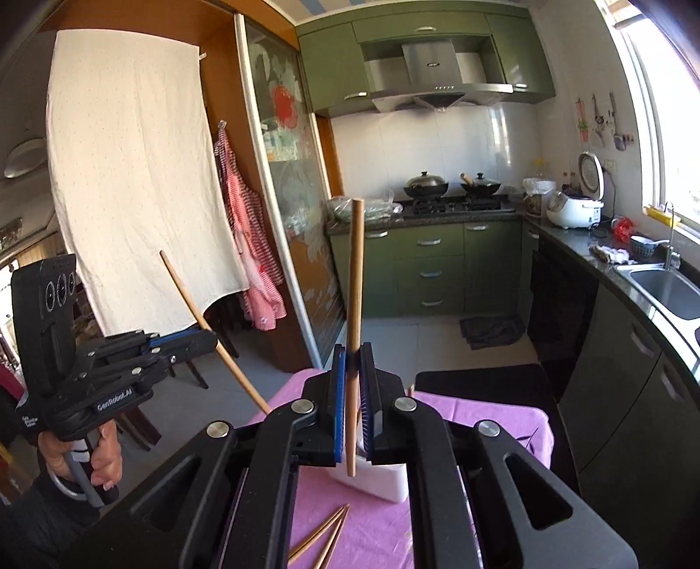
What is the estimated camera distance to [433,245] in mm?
1634

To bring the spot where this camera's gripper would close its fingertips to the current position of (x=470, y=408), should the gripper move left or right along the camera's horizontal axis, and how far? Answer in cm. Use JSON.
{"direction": "right", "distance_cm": 23.8}

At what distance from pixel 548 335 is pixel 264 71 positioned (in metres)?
2.054

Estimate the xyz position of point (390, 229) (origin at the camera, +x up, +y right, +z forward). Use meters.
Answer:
(0.372, 0.272, 1.658)

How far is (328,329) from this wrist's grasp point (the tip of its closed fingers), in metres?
1.659

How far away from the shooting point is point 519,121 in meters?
1.502

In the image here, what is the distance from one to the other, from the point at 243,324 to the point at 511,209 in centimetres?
236.1

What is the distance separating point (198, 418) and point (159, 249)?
1.147 meters

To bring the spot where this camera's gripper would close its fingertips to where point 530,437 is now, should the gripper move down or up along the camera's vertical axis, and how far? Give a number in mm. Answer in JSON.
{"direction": "down", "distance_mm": 230}

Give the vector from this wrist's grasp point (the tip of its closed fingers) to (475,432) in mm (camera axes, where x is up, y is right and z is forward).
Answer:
(-6, 37, -64)

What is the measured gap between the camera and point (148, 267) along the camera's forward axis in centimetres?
83.5

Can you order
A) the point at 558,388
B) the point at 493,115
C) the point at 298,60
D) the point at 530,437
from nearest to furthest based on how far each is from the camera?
the point at 530,437 → the point at 558,388 → the point at 298,60 → the point at 493,115

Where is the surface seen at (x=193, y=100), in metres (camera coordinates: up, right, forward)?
(0.945, -0.776, 0.944)

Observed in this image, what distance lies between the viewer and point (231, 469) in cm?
6.3

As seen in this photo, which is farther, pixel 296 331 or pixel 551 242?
pixel 296 331

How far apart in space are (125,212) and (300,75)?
1.477 metres

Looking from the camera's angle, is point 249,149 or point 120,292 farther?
point 249,149

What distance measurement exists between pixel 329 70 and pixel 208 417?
7.941ft

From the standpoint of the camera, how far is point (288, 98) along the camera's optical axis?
129.9cm

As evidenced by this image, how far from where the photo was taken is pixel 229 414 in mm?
1425

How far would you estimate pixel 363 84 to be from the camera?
1394 mm

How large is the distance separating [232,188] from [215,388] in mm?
1350

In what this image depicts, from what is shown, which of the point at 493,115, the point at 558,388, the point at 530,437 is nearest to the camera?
the point at 530,437

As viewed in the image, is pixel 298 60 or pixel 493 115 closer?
pixel 298 60

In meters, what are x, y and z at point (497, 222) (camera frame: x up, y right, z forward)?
(0.412, 0.924, 1.450)

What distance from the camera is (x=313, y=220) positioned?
1.628 meters

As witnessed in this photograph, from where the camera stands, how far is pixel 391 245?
1.705 meters
